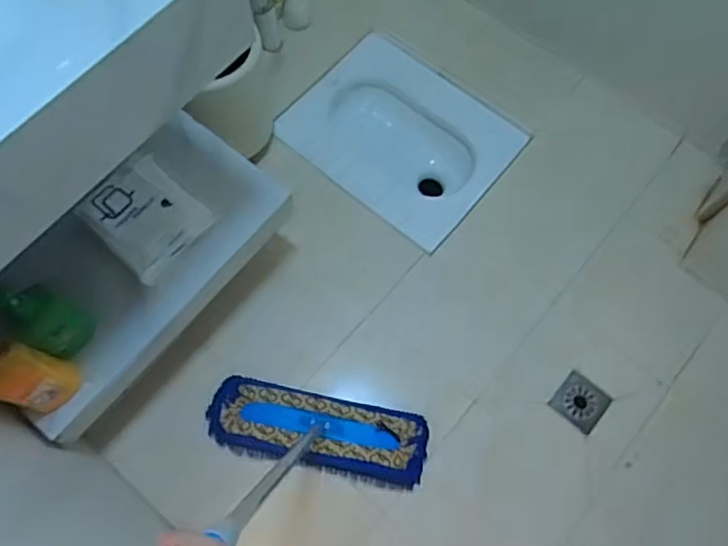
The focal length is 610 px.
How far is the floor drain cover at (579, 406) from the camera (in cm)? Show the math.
Endpoints: (560, 386), (600, 418)
Real span: about 11.9 cm
Apparent span = sqrt((600 - 560)^2 + (418 - 386)^2) = 51 px
Distance = focal length * real span / apparent span = 610 * 11.9 / 51 = 142.3 cm
